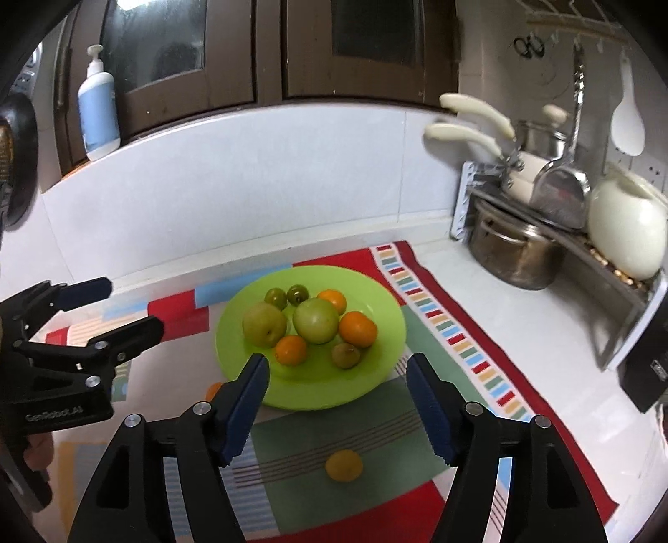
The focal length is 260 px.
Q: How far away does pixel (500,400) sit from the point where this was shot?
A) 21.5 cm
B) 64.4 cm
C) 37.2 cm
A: A
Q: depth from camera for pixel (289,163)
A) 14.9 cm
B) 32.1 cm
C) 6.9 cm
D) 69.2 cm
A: B
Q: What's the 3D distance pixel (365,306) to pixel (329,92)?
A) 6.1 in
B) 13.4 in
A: B
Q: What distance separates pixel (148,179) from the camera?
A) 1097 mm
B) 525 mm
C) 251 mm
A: C
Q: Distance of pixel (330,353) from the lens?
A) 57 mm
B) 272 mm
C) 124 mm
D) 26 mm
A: B
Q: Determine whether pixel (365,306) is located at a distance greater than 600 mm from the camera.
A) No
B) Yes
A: A
